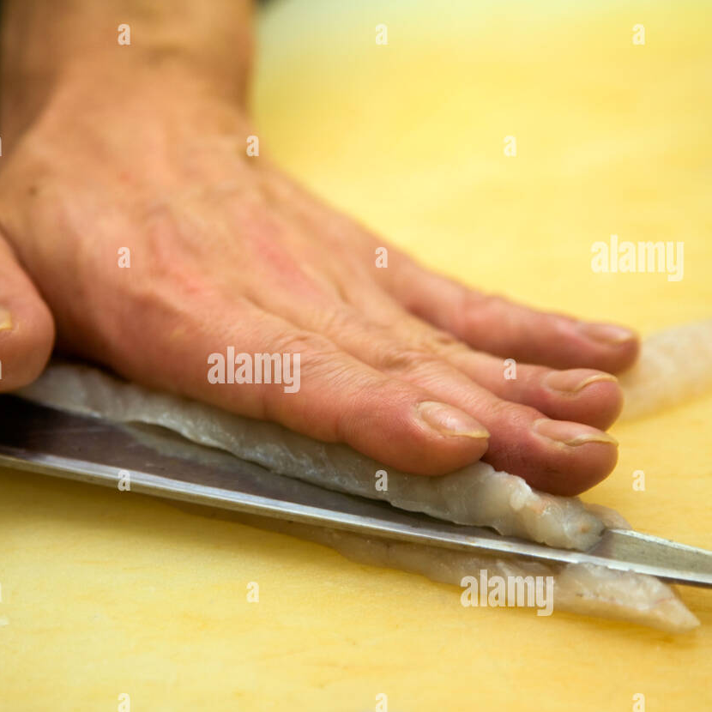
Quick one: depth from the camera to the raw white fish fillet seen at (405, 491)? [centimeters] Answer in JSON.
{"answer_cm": 30.4}
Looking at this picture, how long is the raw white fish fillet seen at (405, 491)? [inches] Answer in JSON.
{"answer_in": 6.1}
